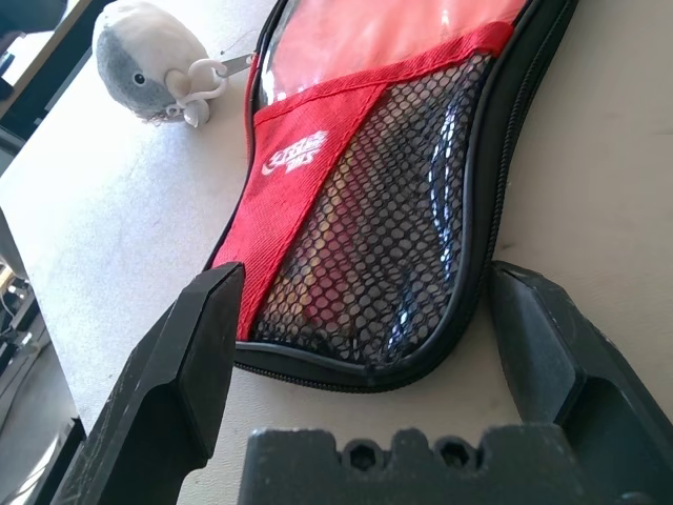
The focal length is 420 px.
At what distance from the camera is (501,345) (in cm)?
11.0

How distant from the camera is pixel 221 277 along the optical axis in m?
0.105

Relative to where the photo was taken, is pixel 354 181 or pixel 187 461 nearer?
pixel 187 461

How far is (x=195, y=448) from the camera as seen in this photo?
8.7 centimetres

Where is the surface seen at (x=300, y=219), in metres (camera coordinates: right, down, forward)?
(-0.011, -0.012, 0.149)

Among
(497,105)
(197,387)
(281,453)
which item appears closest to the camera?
(281,453)

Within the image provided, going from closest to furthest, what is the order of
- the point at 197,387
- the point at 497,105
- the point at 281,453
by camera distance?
the point at 281,453 < the point at 197,387 < the point at 497,105

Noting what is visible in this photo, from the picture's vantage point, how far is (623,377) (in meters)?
0.071

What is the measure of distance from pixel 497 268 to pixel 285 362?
71 mm

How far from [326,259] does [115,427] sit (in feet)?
0.269

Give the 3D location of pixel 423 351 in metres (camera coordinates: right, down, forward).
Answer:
(0.025, 0.027, 0.111)

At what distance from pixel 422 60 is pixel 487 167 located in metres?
0.054

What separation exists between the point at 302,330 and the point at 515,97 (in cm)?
9.9

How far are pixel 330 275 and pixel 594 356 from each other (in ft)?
0.250

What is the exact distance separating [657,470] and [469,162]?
0.084 m

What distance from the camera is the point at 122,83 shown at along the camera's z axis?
249 mm

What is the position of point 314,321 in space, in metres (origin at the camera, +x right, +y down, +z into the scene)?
(-0.005, 0.022, 0.129)

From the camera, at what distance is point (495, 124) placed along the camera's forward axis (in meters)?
0.124

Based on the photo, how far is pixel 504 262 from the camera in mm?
117

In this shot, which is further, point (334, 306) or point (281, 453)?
point (334, 306)

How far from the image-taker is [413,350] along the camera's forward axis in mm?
112

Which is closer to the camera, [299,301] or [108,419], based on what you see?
[108,419]

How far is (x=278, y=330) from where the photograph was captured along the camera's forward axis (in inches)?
5.41
